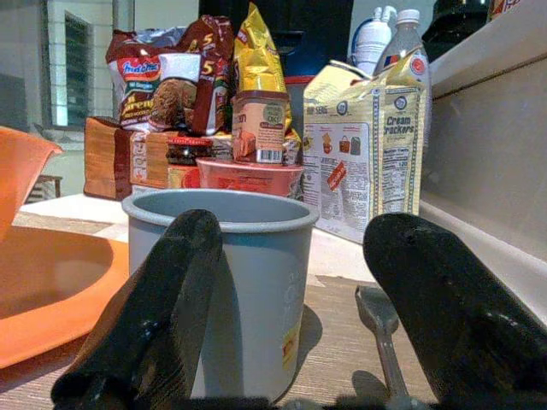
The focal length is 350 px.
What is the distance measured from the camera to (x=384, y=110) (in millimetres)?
348

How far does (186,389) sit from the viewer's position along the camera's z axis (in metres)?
0.068

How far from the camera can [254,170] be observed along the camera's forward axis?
1.192 feet

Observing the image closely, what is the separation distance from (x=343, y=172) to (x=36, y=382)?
328 millimetres

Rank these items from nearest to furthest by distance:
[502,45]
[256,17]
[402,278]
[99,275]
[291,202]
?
[402,278] < [291,202] < [99,275] < [502,45] < [256,17]

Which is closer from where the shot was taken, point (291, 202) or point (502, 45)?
point (291, 202)

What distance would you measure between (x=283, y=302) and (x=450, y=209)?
15.11 inches

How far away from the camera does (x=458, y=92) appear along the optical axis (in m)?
0.444

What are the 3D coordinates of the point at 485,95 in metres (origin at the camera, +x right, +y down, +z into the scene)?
(0.227, -0.113, 0.370)

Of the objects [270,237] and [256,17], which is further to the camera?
[256,17]

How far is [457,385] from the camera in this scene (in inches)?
2.70

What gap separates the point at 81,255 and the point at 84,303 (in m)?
0.081

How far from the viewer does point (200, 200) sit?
18.1 centimetres

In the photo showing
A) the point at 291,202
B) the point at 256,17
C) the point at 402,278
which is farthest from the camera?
the point at 256,17

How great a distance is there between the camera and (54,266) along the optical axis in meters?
0.240

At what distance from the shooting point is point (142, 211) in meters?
0.120

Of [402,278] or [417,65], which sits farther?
[417,65]

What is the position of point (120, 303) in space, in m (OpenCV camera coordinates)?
(-0.028, 0.019, 0.062)

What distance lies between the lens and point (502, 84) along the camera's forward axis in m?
0.338

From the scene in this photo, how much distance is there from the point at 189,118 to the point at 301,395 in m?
0.419

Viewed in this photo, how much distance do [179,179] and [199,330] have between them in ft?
1.272

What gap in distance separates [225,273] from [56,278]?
0.559ft

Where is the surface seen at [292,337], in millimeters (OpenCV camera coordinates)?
(7, 57, 142)
